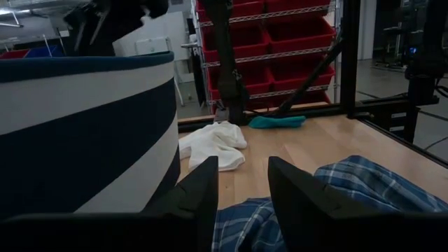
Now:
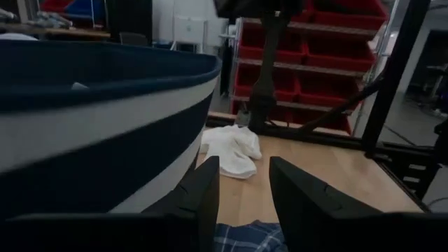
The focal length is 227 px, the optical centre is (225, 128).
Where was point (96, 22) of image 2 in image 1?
hidden
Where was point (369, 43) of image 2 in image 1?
[324, 17]
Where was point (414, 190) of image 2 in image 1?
[402, 138]
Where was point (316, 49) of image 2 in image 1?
[277, 36]
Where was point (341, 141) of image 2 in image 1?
[321, 111]
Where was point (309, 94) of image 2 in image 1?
[282, 80]
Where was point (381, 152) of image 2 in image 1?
[362, 110]
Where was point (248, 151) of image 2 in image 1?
[233, 142]
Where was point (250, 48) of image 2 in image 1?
[214, 50]
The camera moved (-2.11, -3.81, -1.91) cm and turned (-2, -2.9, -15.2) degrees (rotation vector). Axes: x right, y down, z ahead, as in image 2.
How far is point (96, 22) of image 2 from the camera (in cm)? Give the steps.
Same point in image 1: hidden, so can't triangulate
Depth by eye: about 365.4 cm
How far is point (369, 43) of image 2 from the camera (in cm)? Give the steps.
Same point in image 1: (324, 17)
Lens distortion: small
Corrected for the turn = (324, 17) rotated by (2, 2.9, 15.2) degrees = (368, 37)
Disparity in y = 37 - 43 = -6 px, too small to triangulate
Depth by eye: about 201.2 cm
